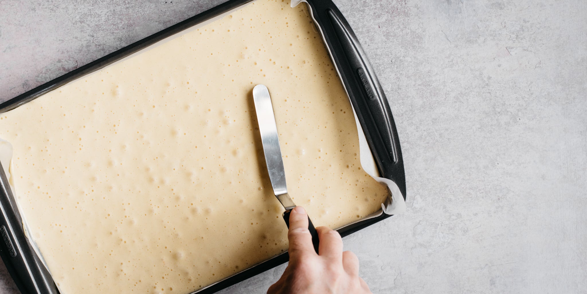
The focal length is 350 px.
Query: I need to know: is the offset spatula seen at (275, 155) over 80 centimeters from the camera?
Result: no
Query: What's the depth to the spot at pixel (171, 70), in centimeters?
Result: roughly 33.6 centimeters
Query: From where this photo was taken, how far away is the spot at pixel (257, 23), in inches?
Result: roughly 13.4 inches
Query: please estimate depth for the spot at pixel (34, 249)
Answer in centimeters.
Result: roughly 33.0 centimeters
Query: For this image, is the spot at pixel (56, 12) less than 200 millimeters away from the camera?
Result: no
